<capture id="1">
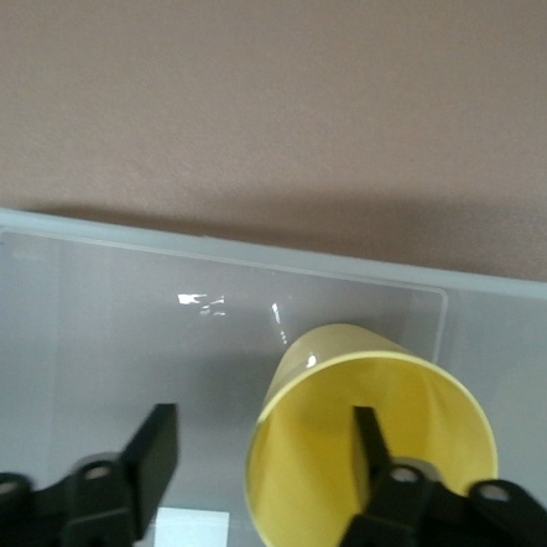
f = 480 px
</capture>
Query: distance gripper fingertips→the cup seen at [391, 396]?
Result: It's 7.3 cm.
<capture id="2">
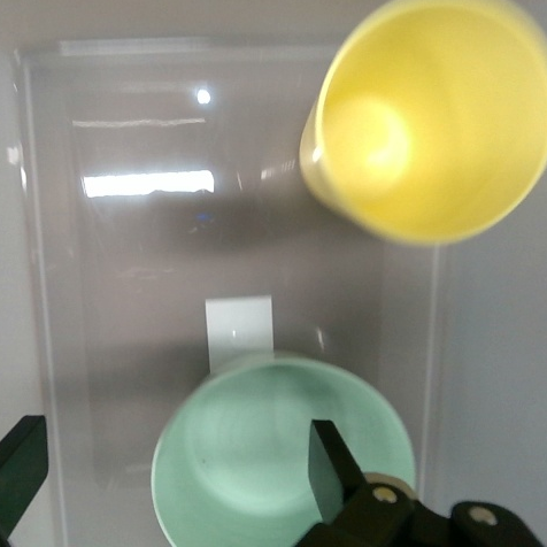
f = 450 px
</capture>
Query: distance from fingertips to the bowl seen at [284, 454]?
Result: The fingertips are 10.9 cm from the bowl seen at [284, 454].
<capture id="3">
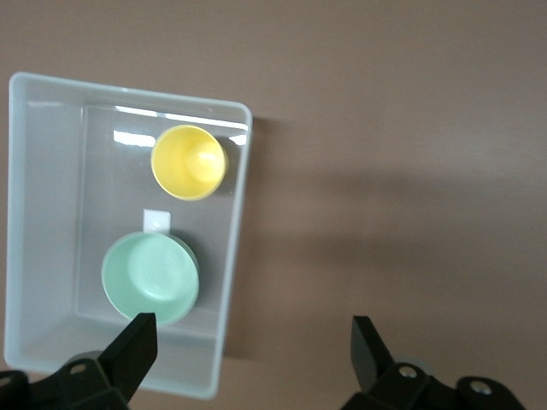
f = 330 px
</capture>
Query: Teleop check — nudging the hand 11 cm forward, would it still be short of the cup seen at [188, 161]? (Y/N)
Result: Y
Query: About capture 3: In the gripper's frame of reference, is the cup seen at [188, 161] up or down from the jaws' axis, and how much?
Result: It's 9.9 cm up.
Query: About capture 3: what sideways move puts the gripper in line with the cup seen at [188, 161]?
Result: 10.1 cm left.
